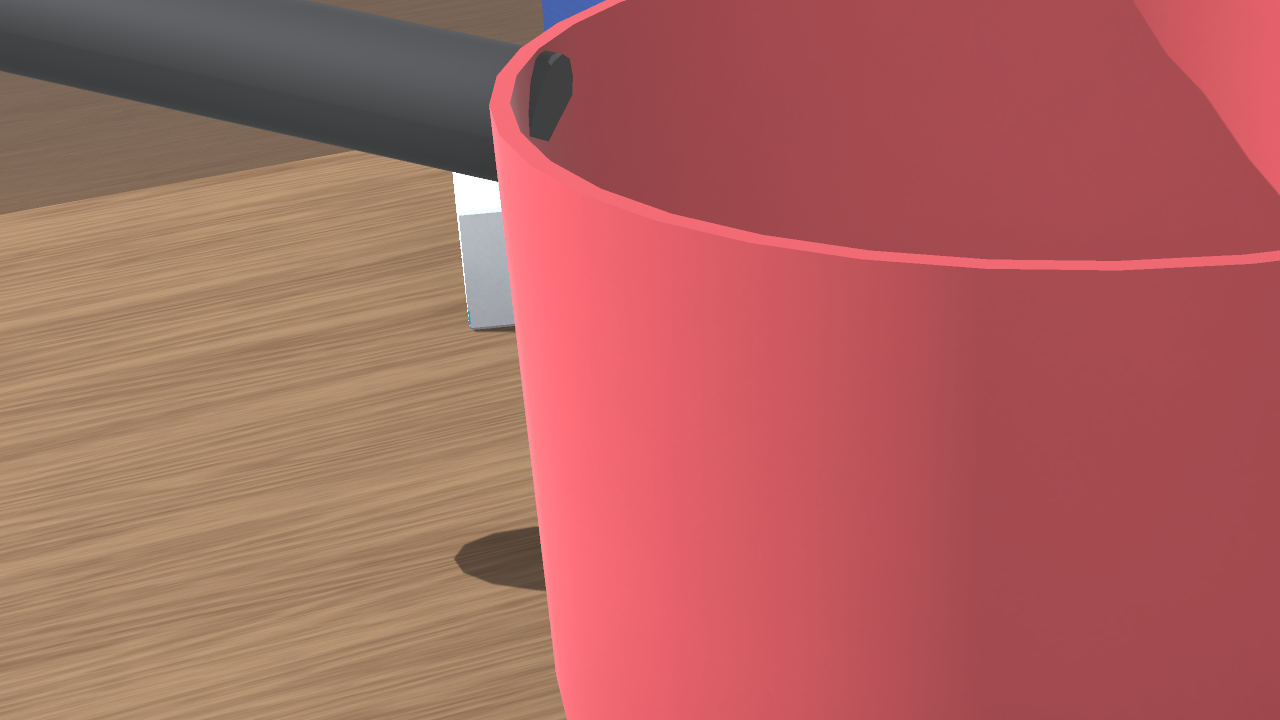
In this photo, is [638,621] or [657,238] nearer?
[657,238]

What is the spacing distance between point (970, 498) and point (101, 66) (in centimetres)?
17.0

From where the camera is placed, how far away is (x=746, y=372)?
0.291 meters

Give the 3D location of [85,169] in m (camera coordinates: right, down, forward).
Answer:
(-0.852, -0.293, 3.648)

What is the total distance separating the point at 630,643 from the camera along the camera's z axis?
0.329 m

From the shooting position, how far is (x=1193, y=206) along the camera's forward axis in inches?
16.96

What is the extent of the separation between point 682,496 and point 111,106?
3.782 meters

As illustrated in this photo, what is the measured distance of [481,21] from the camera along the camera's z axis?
4318mm

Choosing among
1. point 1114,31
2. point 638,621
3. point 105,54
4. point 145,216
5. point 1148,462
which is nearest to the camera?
point 1148,462

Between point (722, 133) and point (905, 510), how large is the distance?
0.142 metres

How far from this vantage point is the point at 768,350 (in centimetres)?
28.8

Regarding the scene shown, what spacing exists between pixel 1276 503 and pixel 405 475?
0.683ft

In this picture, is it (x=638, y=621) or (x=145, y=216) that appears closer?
(x=638, y=621)

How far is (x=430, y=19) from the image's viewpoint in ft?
14.284

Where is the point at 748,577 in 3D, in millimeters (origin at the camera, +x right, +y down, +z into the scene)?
(14, 28, 304)

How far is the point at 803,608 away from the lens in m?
0.301

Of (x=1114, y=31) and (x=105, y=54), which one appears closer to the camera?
(x=105, y=54)

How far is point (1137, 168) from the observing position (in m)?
0.432

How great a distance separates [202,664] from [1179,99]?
0.647 feet

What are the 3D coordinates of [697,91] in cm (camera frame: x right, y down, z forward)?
(1.0, -4.6, 41.0)

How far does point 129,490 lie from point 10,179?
330.2 centimetres

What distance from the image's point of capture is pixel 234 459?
46.2 centimetres

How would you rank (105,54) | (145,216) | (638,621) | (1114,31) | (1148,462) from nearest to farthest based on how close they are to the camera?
1. (1148,462)
2. (638,621)
3. (105,54)
4. (1114,31)
5. (145,216)
